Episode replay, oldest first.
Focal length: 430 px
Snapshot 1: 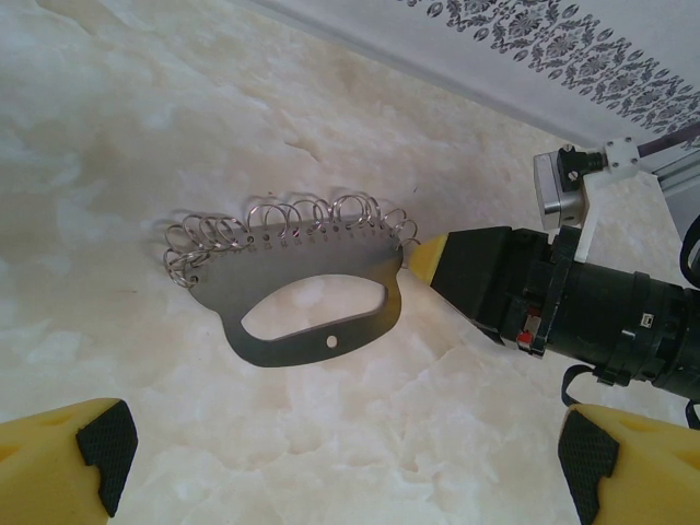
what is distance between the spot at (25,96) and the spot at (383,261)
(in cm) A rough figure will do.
23 cm

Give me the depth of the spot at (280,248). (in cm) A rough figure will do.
27 cm

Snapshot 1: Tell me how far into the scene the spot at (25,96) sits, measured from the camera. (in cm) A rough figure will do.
22 cm

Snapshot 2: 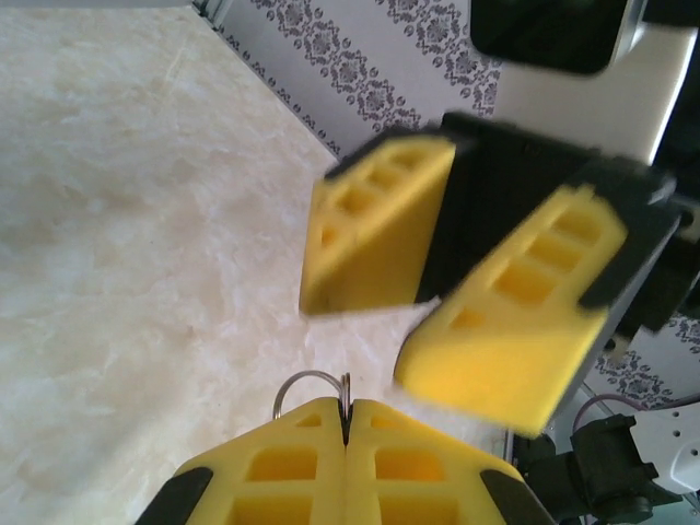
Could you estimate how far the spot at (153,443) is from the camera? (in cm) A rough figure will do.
28 cm

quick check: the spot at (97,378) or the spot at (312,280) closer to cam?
the spot at (312,280)

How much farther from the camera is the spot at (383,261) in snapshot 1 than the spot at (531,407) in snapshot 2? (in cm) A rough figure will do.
22 cm

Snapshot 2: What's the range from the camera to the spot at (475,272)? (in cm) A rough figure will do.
9 cm

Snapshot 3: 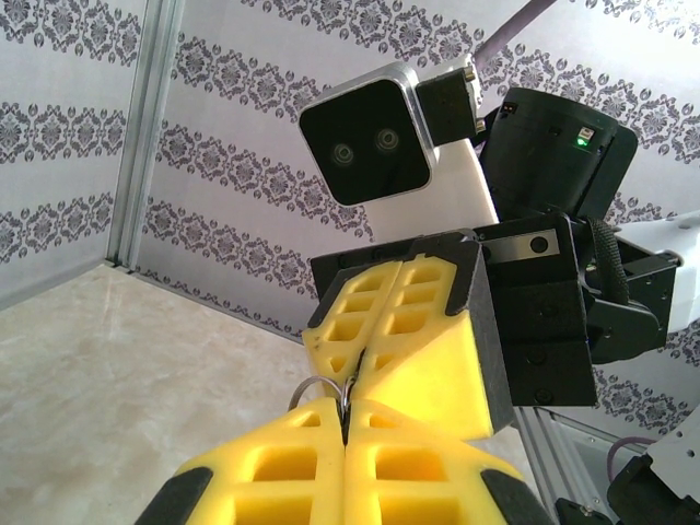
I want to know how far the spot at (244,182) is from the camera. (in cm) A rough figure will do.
71 cm

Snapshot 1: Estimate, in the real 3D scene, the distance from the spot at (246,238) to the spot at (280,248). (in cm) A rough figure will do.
2 cm

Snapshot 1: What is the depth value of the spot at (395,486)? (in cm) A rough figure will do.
25 cm

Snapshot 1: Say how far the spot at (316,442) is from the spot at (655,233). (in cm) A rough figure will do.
56 cm

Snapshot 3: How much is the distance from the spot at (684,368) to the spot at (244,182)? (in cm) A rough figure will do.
77 cm

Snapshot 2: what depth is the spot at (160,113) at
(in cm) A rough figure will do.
46 cm

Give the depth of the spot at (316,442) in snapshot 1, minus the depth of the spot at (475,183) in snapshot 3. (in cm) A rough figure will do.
7 cm

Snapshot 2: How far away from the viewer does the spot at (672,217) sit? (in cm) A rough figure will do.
10 cm

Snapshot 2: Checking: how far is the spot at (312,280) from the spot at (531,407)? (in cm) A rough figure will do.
5 cm

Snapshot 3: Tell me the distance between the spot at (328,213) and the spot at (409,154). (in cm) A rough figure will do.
55 cm

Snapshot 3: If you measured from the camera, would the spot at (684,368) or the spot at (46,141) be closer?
the spot at (46,141)

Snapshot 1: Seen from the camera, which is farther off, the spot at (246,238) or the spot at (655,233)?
the spot at (655,233)

